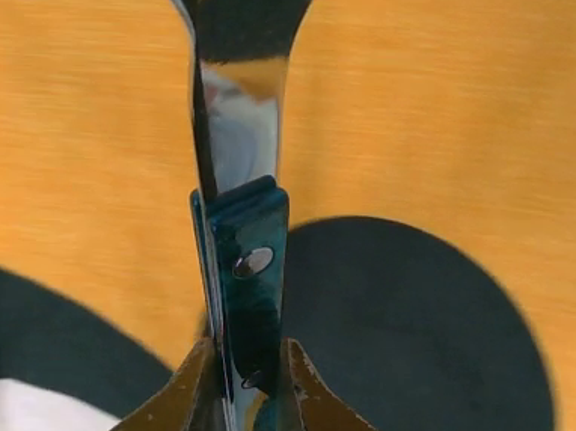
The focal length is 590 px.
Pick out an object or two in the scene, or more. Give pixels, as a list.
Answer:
- metal utensil (237,128)

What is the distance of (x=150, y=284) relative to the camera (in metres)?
0.208

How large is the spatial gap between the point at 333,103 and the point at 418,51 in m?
0.028

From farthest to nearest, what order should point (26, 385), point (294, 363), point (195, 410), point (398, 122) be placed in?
point (26, 385)
point (398, 122)
point (294, 363)
point (195, 410)

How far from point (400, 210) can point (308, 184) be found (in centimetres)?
3.0

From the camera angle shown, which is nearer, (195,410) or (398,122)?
(195,410)

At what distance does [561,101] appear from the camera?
0.174m

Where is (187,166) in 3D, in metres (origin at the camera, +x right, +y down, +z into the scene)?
(-0.032, -0.016, 0.192)

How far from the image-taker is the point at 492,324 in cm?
19.8

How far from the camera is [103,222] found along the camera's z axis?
20.2 cm

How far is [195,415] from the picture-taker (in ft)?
0.300

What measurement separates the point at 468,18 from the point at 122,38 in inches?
3.96

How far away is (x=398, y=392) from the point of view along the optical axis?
0.690 ft

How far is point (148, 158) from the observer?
192 millimetres

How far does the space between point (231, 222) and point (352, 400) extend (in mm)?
140

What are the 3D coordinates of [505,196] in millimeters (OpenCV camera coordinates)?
(67, -5, 184)

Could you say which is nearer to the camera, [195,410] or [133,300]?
[195,410]

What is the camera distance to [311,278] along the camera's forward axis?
0.200 metres
